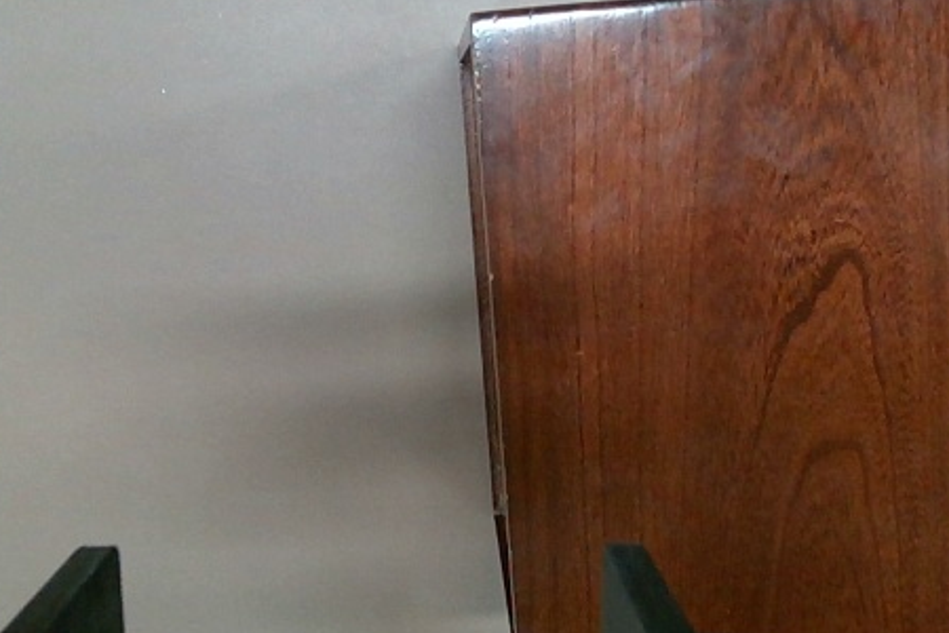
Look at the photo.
In the gripper's forward direction, the gap from the tips to the box at (789, 332) measures 8 in.
Pointing the fingers straight at the box at (789, 332) calls for a shift of 7 in right and 0 in up.
